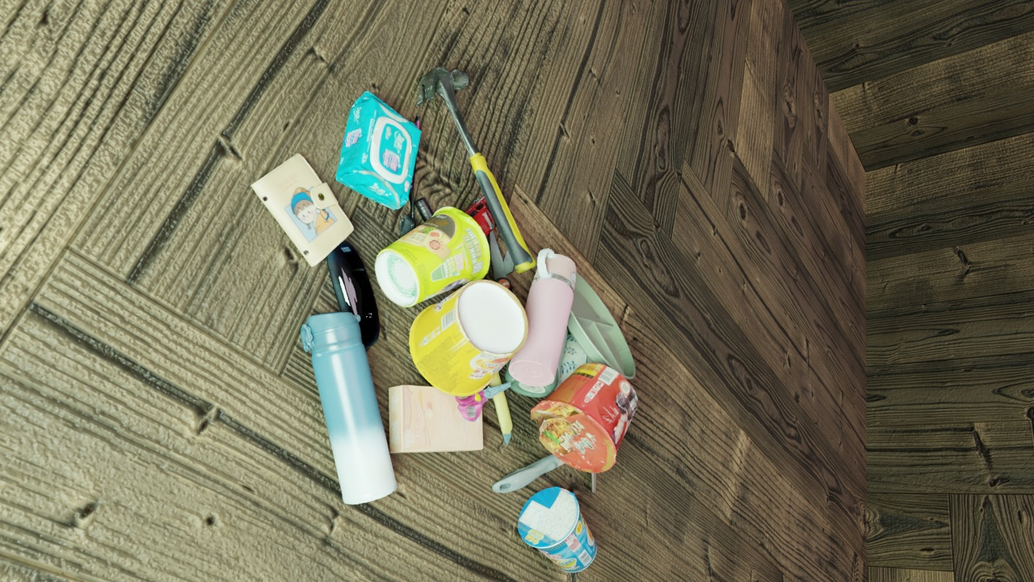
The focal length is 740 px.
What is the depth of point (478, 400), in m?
1.034
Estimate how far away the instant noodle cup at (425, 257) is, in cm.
97.2
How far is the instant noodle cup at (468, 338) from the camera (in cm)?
97.7
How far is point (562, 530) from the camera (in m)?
1.067
